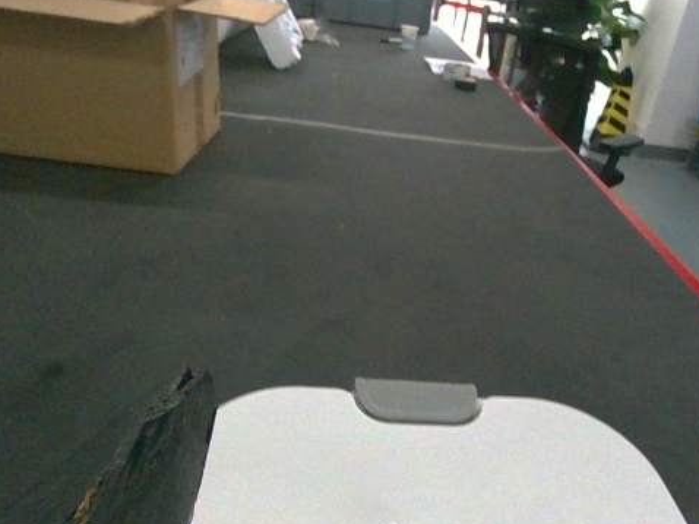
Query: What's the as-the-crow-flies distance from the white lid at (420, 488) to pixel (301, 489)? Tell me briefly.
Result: About 5.0 centimeters, straight-line.
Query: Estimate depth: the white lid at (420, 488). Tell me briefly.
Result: About 25.1 centimeters from the camera.
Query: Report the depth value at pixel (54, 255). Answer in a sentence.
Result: I'd say 72.2 centimeters.
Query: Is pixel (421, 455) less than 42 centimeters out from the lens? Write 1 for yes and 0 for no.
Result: 1
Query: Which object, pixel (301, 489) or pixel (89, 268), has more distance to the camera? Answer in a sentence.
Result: The farther one is pixel (89, 268).
